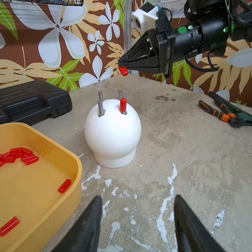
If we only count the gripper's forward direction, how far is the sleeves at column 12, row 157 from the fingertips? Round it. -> 7 inches
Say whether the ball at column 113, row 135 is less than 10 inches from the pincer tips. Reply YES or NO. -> YES
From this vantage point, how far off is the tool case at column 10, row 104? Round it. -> 14 inches
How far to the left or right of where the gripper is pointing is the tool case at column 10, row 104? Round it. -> Left: 13 inches
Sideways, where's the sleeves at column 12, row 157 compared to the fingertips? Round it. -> Left: 10 inches
